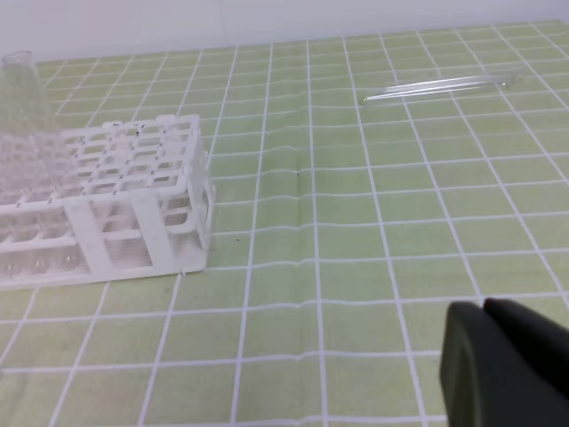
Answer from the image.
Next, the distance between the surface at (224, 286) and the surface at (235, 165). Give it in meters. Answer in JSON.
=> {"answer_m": 0.158}
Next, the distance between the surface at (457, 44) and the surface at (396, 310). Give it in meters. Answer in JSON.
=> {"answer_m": 0.463}
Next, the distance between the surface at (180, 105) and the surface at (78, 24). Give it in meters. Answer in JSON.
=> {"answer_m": 0.257}
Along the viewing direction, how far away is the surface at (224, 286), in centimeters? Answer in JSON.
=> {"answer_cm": 35.2}
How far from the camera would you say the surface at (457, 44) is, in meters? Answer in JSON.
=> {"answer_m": 0.664}
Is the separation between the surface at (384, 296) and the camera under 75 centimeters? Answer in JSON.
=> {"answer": true}
